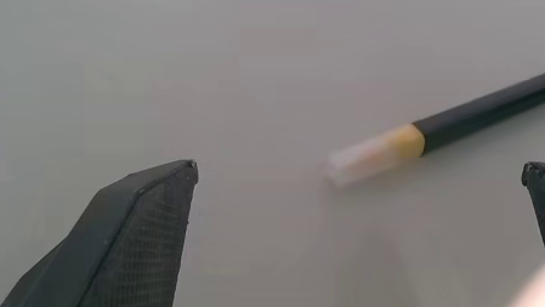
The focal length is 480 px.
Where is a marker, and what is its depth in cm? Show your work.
Location: (480, 108)
Endpoints: (464, 103), (475, 131)
Size in the image = sqrt((475 - 464)**2 + (131 - 103)**2) = 30 px
Physical size ~ 1.1 cm
Distance = focal length * physical size / size in the image = 480 * 1.1 / 30 = 17.6 cm
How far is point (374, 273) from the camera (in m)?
0.141
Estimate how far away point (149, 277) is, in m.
0.074
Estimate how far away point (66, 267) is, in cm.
6.1
